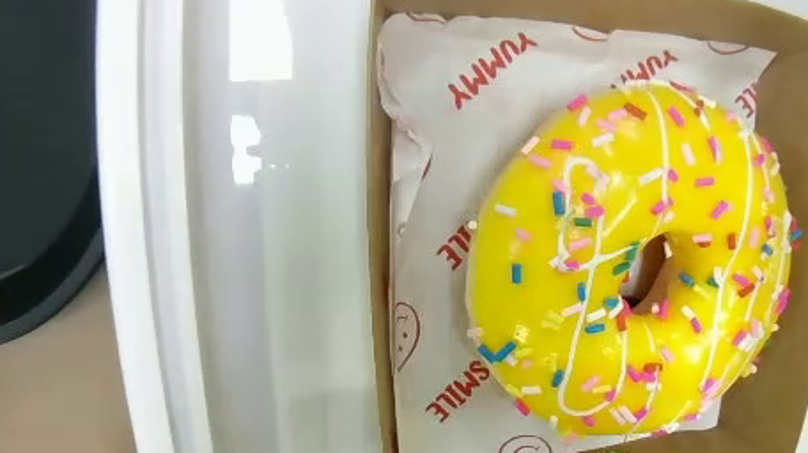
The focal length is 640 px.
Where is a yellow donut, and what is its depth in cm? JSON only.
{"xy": [629, 167], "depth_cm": 13.3}
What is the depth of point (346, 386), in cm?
17.0
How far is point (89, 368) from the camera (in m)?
0.15
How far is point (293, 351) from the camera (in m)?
0.16
